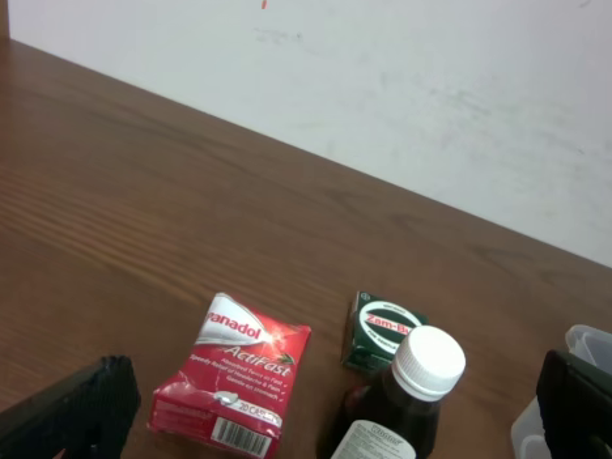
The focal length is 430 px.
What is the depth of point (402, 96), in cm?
57.3
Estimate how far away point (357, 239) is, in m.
0.47
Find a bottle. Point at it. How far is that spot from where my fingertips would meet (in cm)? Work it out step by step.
Where the fingertips would meet: at (323, 374), depth ~ 9.5 cm
Bottle: at (390, 412), depth ~ 20.4 cm
Forward = object depth - fingertip depth = 20.4 - 9.5 = 10.9 cm
Right of the fingertips ~ 3.1 cm
Down from the fingertips ~ 5.7 cm
Straight-line distance = sqrt(forward**2 + right**2 + down**2) = sqrt(10.9**2 + 3.1**2 + 5.7**2) = 12.7 cm
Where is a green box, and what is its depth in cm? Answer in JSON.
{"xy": [381, 321], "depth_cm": 33.5}
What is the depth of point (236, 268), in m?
0.37
